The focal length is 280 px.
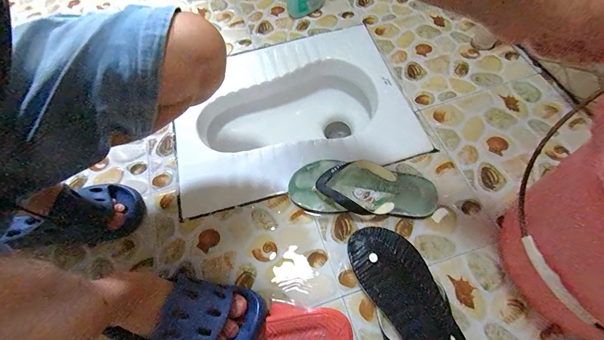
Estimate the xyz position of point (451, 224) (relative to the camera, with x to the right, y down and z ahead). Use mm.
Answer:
(269, 98, 509)

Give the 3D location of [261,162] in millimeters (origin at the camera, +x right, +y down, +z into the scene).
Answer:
(-85, -15, 595)

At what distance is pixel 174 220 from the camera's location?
544 millimetres

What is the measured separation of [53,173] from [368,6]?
0.822 metres

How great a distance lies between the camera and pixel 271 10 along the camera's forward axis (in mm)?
832

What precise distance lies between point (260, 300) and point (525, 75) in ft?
2.440

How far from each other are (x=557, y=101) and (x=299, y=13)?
63.8 cm

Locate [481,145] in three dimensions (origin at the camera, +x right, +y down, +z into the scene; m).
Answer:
(0.369, -0.050, 0.581)

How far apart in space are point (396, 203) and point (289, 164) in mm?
221

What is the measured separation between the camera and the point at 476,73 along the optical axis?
2.185 ft

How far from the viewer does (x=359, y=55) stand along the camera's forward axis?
0.712 meters

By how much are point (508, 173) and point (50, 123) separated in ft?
2.438

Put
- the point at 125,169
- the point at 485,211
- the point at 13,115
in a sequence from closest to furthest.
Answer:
1. the point at 13,115
2. the point at 485,211
3. the point at 125,169

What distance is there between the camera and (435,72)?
672 mm

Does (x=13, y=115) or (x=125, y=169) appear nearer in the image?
(x=13, y=115)

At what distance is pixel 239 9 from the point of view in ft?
2.746

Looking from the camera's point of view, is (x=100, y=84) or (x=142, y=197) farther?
(x=142, y=197)

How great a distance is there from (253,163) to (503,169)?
0.501 m

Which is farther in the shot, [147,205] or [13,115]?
[147,205]

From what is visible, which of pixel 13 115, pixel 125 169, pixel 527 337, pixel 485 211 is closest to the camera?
pixel 13 115

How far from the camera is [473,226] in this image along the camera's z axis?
1.661ft

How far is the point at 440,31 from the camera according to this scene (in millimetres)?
733

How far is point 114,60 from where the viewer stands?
352 mm
